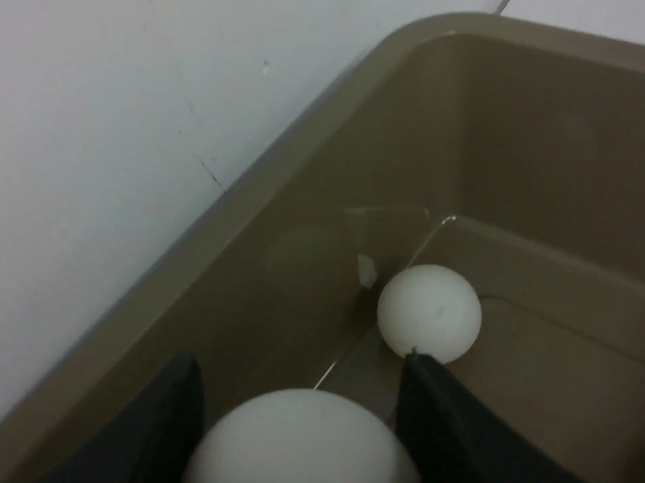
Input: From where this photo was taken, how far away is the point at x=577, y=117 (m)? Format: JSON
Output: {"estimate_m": 0.228}
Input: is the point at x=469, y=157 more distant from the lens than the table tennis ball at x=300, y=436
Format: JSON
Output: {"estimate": true}
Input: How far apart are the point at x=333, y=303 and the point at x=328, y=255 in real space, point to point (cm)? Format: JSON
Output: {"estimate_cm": 2.8}
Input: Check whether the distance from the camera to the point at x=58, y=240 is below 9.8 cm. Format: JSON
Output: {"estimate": false}
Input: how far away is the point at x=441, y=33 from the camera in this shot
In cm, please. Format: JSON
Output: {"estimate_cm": 24.5}
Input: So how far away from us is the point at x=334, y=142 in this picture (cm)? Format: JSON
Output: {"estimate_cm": 22.2}
